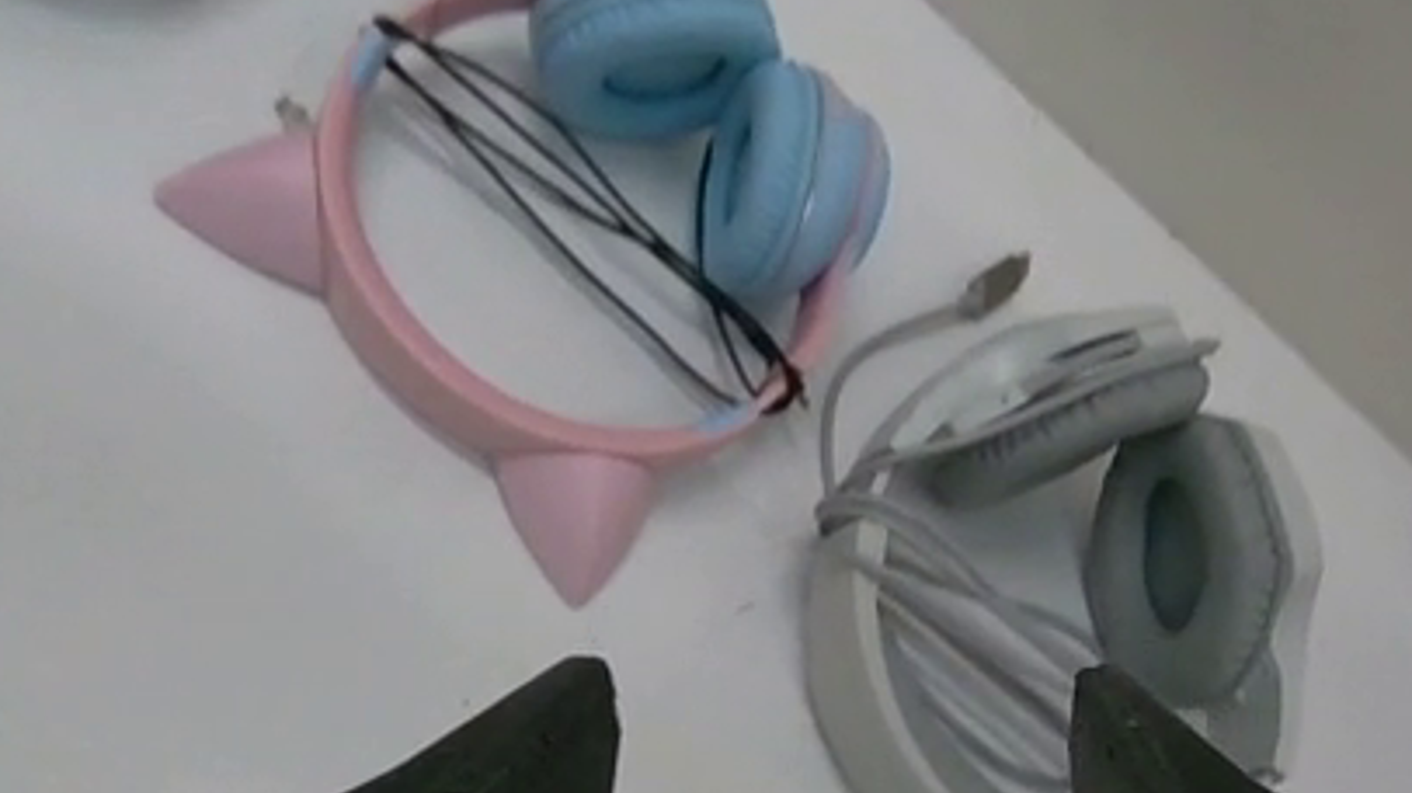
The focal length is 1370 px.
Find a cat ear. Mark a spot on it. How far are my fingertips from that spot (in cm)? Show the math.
Where the fingertips would meet: at (835, 694), depth ≈ 14.9 cm
Cat ear: at (245, 199), depth ≈ 39.4 cm
Ahead = object depth − fingertip depth = 39.4 − 14.9 = 24.5 cm
Right of the fingertips ≈ -18.1 cm
Down from the fingertips ≈ -11.2 cm
Distance = √(ahead² + right² + down²) = √(24.5² + (-18.1)² + (-11.2)²) = 32.5 cm
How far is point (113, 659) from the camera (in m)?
0.34
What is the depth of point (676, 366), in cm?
47.9
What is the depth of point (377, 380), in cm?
41.1
